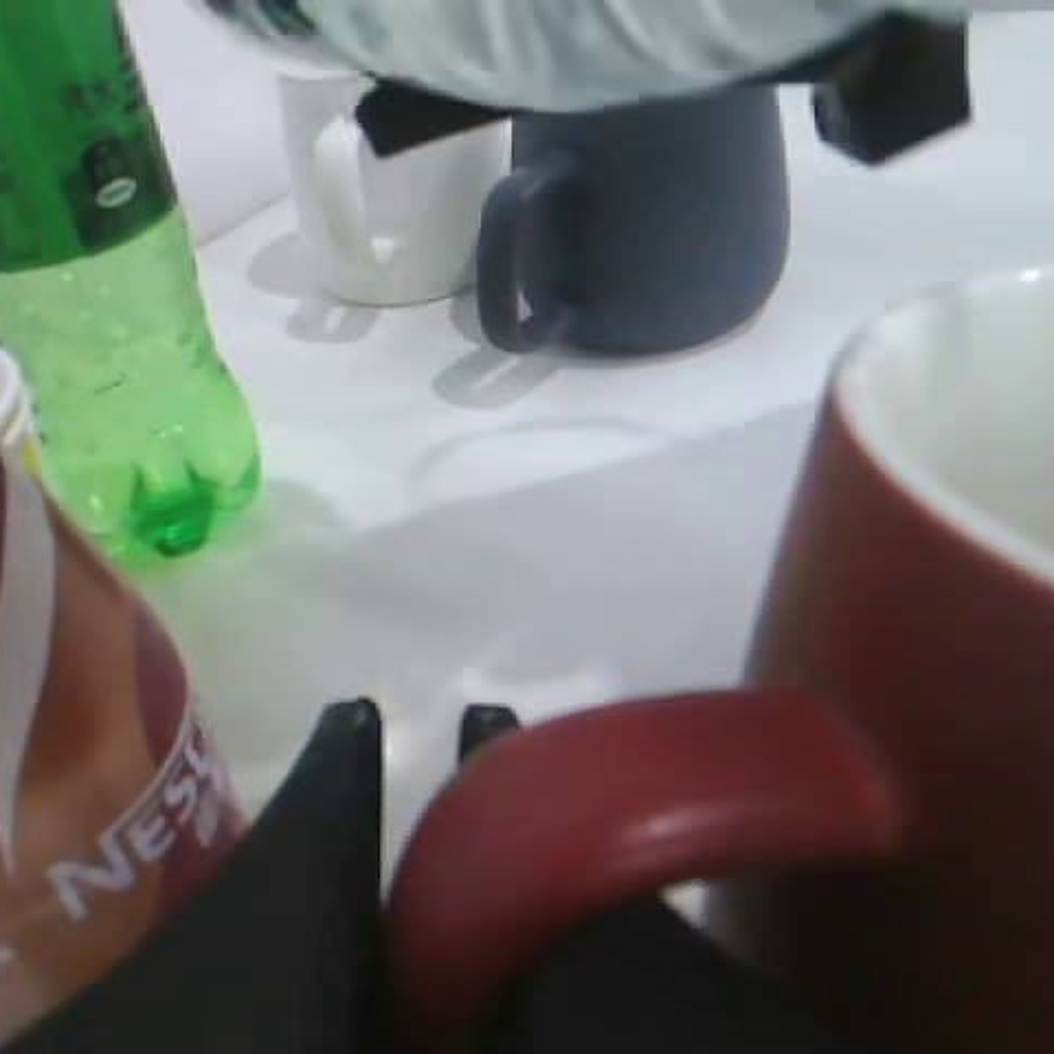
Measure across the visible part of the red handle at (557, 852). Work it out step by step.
Actual size ≈ 3.3 cm
Endpoints: (388, 922), (854, 732)
Size in the image = √((854 - 388)² + (922 - 732)²) = 503 px
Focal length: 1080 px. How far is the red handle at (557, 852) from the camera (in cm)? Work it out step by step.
Distance = focal length · actual size / size in the image = 1080 · 3.3 / 503 = 7.1 cm
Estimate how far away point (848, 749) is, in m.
0.067
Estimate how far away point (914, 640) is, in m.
0.065
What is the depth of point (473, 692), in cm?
24.8
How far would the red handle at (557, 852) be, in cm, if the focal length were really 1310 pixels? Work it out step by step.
Distance = focal length · actual size / size in the image = 1310 · 3.3 / 503 = 8.6 cm
